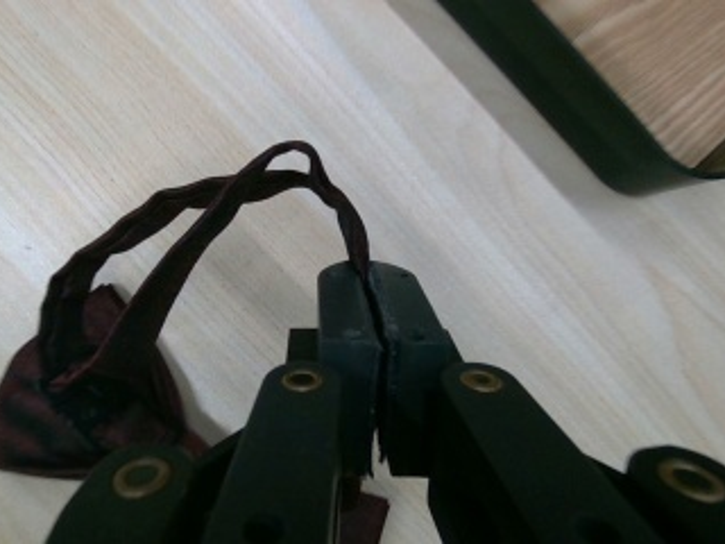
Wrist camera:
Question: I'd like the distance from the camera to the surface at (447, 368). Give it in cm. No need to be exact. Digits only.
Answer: 8

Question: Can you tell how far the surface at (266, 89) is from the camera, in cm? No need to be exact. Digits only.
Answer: 16

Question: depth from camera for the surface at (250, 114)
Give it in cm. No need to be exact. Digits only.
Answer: 16

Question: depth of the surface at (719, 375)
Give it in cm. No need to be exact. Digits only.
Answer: 18

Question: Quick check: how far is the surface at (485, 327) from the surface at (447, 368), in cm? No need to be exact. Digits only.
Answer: 9

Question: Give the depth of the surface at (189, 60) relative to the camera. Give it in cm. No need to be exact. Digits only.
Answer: 16

